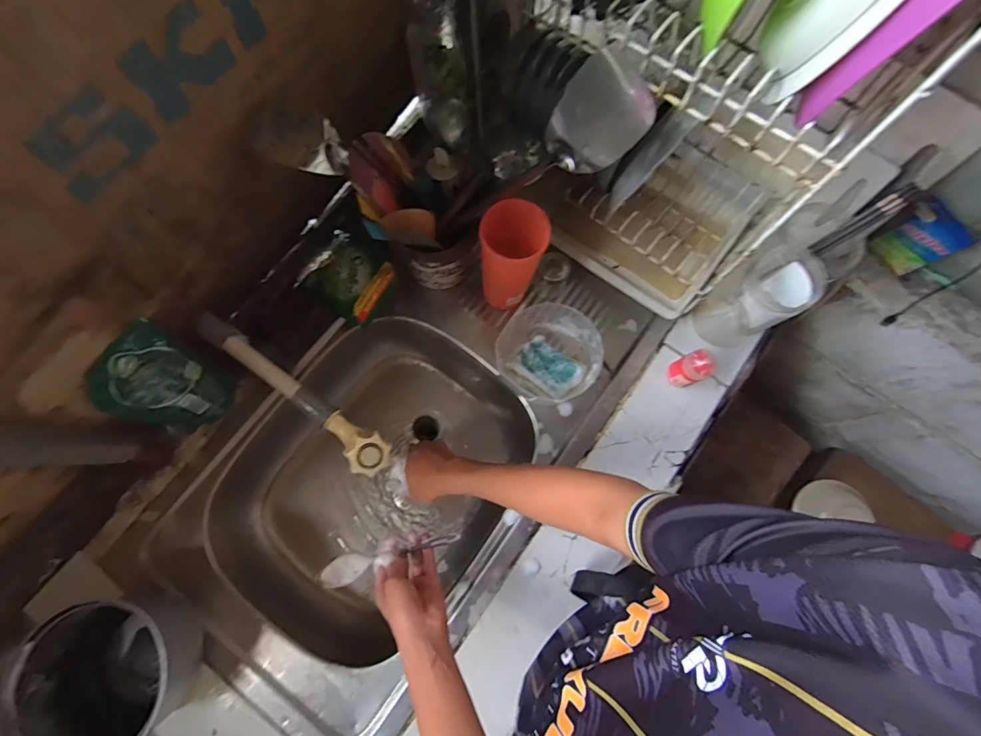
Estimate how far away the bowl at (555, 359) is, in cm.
65.0
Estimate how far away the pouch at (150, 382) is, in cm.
57.4
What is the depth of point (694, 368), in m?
0.62
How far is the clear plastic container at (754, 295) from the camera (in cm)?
62.0
